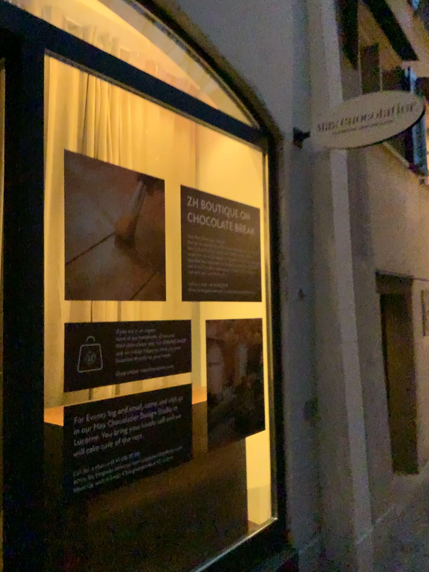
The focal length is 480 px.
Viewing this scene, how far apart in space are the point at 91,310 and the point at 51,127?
0.87 m

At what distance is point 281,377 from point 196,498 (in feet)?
2.64

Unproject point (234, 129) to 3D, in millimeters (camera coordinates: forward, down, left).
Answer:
(2477, -780, -109)

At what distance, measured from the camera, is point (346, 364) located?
115 inches

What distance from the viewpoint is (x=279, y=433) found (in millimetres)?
2639

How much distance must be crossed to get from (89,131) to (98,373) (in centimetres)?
139

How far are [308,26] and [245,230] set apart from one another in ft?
4.96

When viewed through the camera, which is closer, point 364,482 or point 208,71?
point 208,71

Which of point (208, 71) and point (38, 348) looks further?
point (208, 71)

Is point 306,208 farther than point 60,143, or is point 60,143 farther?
point 306,208

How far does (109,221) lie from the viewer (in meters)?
1.80

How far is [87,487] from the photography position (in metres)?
1.65

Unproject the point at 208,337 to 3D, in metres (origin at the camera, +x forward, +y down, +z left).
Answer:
(2.22, 0.27, 0.03)

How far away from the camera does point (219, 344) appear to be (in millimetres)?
2277

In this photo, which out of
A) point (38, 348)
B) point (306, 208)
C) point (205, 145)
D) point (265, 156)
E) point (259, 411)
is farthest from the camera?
point (205, 145)

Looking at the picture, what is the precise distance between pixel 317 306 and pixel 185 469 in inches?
50.6

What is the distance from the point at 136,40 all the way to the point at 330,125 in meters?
1.15

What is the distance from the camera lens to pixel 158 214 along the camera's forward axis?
6.59 feet

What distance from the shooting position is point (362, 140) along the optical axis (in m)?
2.58

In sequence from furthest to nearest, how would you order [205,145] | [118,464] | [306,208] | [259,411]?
[205,145], [306,208], [259,411], [118,464]

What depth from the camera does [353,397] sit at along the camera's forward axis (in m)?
2.93

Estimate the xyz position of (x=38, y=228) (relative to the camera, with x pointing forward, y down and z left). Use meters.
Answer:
(1.55, -0.17, 0.57)

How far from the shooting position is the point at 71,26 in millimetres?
2426
